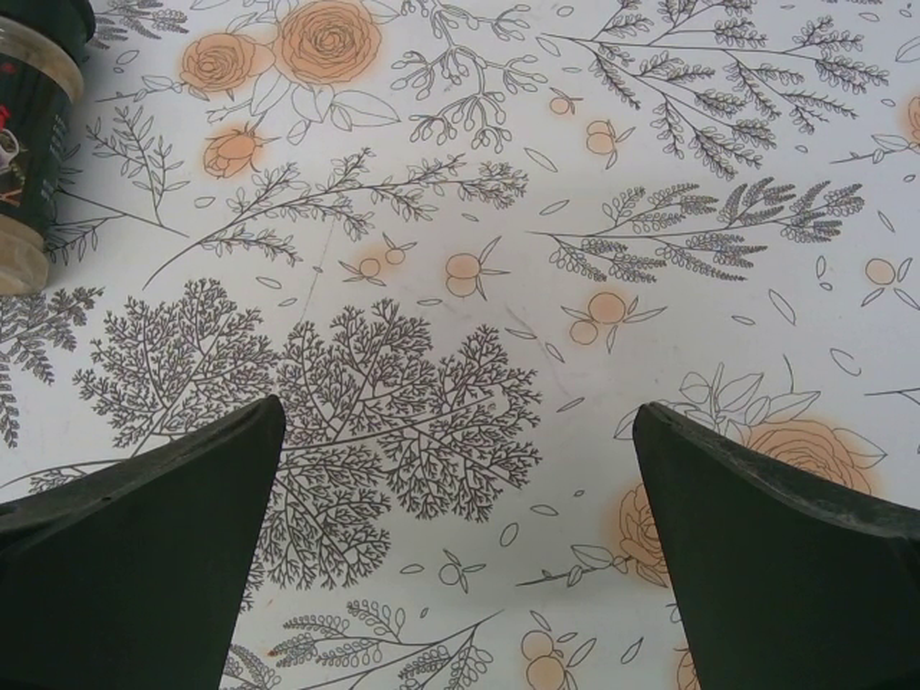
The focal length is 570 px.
The lateral correction needed for the bottle is to the left.
The forward offset of the bottle from the gripper's fingertips along the approach axis is 0.11 meters.
